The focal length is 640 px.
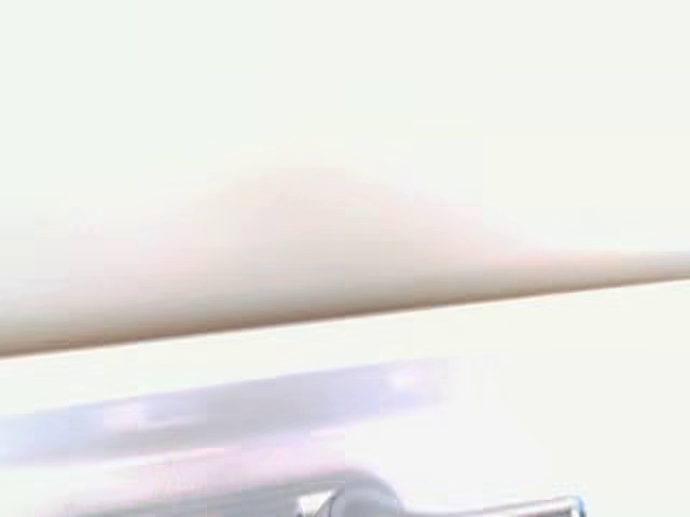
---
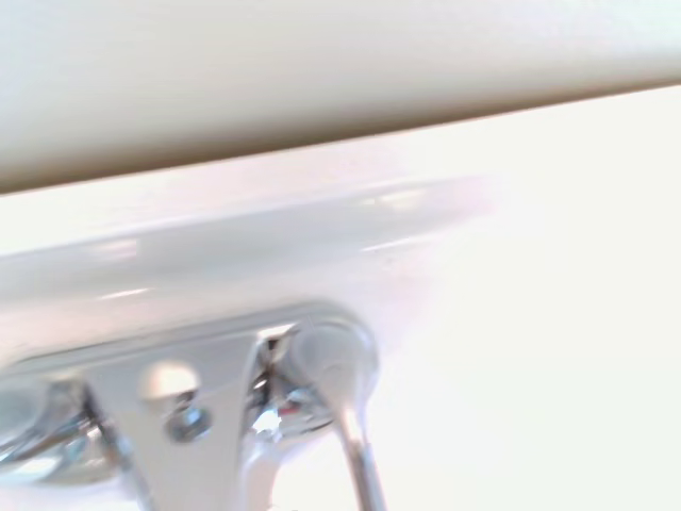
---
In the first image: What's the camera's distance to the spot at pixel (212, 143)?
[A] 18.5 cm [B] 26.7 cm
[B] 26.7 cm
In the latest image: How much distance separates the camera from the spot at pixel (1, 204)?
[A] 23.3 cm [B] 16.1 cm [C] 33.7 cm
[A] 23.3 cm
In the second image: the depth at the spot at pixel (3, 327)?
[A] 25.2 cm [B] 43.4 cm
[A] 25.2 cm
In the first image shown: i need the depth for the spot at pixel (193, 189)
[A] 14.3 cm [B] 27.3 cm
[B] 27.3 cm
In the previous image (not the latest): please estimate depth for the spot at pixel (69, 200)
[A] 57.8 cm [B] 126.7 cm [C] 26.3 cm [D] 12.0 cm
[C] 26.3 cm
